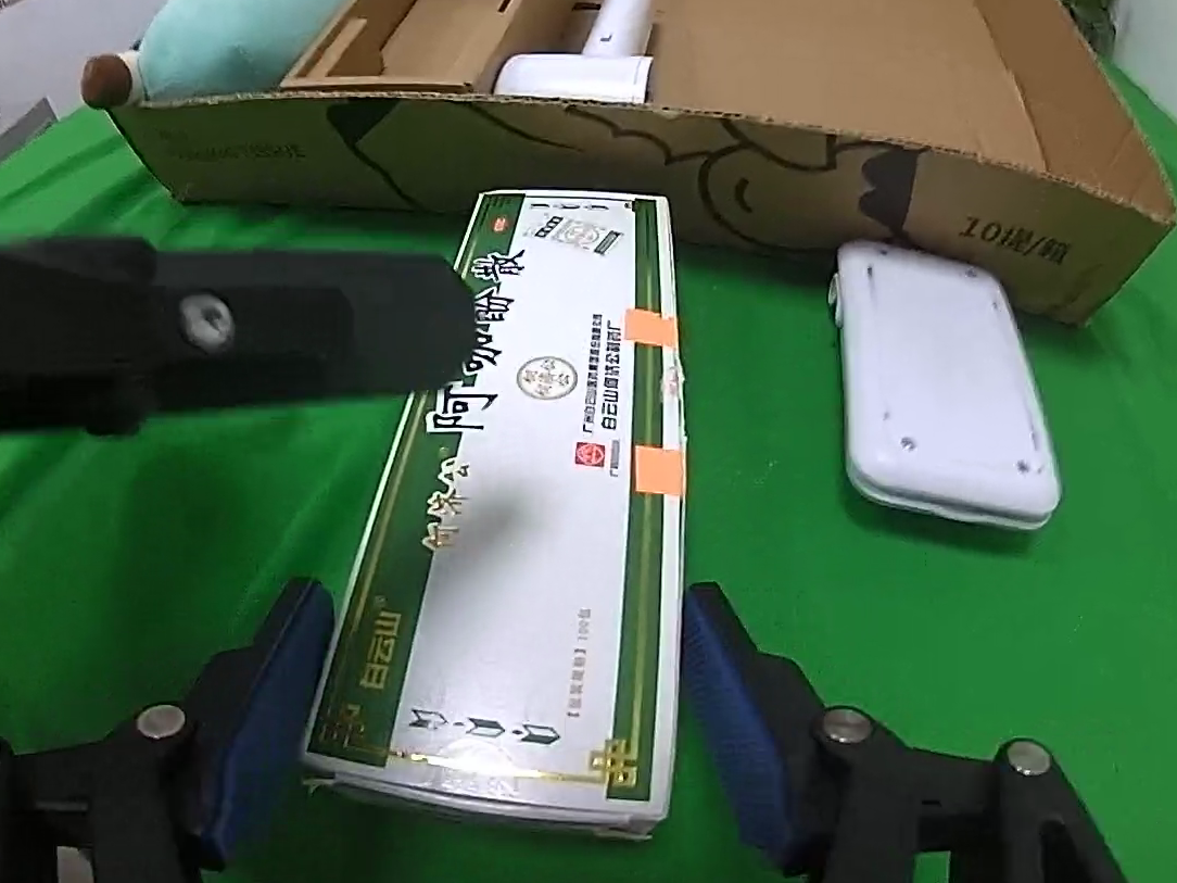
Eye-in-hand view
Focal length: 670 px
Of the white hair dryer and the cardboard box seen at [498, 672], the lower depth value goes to the cardboard box.
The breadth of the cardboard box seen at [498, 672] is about 2.3 in.
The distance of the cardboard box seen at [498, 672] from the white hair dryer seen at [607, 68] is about 7.8 in.
